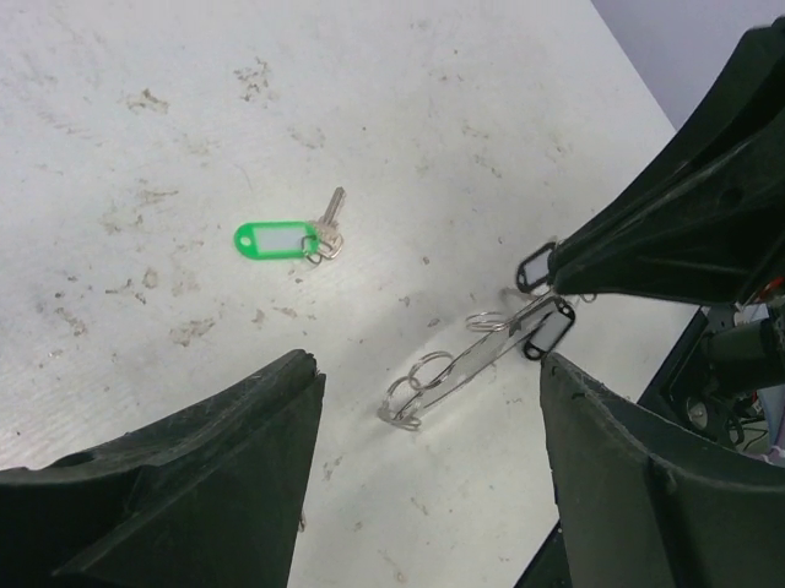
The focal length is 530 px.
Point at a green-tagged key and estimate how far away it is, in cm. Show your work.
Location: (283, 239)
Edge pixels: (234, 240), (319, 240)
Size in pixels = 319 - 234 = 85 px
Actual size ≈ 4.9 cm
Distance = focal length × actual size / size in pixels = 530 × 4.9 / 85 = 30.6 cm
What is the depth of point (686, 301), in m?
0.241
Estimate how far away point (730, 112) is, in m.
0.191
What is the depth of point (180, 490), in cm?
7.2
